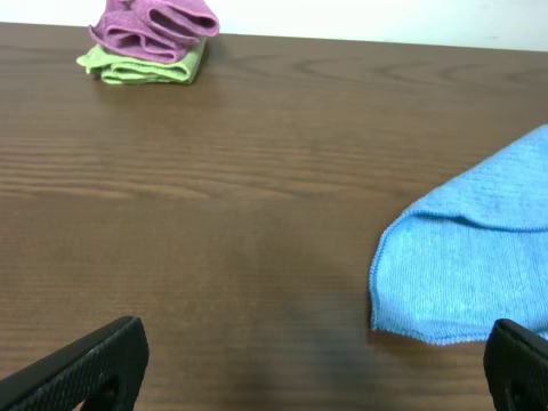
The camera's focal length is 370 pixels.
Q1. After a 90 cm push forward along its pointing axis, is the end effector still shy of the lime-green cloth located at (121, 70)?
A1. No

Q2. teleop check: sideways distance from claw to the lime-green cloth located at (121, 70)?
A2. Left by 21.8 cm

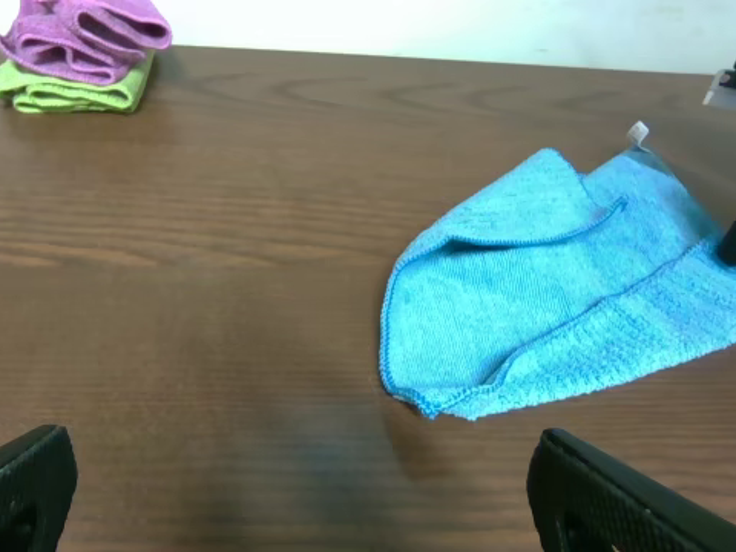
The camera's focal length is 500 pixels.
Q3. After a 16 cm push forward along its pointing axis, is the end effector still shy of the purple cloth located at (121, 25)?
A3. Yes

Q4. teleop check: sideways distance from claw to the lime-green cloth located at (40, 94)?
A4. Left by 21.8 cm

